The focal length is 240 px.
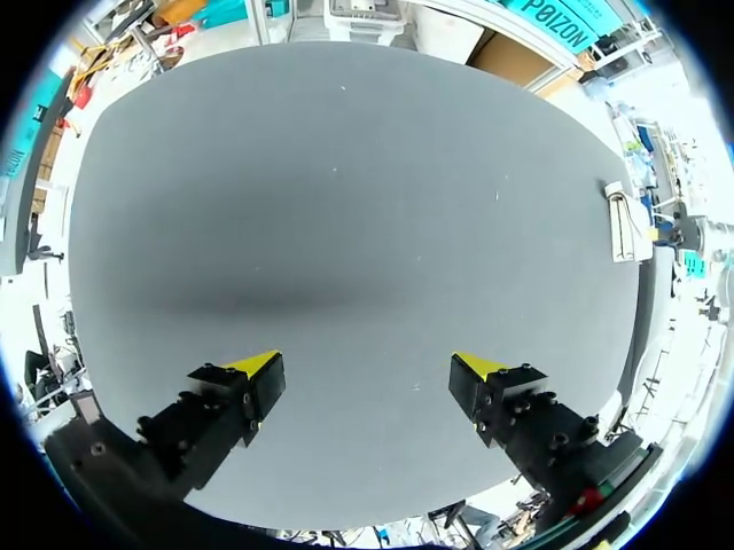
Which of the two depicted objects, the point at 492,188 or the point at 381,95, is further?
the point at 492,188

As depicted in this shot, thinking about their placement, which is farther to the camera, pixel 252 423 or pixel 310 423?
pixel 310 423

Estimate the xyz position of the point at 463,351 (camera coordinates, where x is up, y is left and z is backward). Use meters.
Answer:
(-0.082, -0.103, -0.233)

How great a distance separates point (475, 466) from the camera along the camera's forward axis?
0.831ft

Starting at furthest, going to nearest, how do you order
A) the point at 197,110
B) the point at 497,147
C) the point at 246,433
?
the point at 497,147 → the point at 197,110 → the point at 246,433

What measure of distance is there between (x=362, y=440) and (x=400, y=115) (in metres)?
0.348

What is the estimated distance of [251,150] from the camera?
0.189 metres

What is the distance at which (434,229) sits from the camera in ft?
0.724

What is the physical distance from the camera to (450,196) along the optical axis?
22.3 cm

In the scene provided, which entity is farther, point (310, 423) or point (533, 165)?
point (533, 165)

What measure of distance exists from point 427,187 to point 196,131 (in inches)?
9.85

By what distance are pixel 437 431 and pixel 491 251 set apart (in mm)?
216

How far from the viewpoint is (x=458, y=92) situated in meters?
0.222

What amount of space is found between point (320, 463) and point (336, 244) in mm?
245

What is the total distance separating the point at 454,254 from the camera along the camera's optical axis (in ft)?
0.740

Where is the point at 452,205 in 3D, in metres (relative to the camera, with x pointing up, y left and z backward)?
(0.067, -0.085, -0.223)

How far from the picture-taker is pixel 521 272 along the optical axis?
24.2 cm

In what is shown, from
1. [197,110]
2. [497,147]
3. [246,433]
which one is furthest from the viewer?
[497,147]

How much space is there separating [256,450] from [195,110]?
39.0cm

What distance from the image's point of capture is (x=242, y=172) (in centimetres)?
18.9

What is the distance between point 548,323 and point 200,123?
0.489 m

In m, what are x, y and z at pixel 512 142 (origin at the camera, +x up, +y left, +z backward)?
(0.167, -0.186, -0.236)

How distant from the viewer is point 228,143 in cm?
18.4
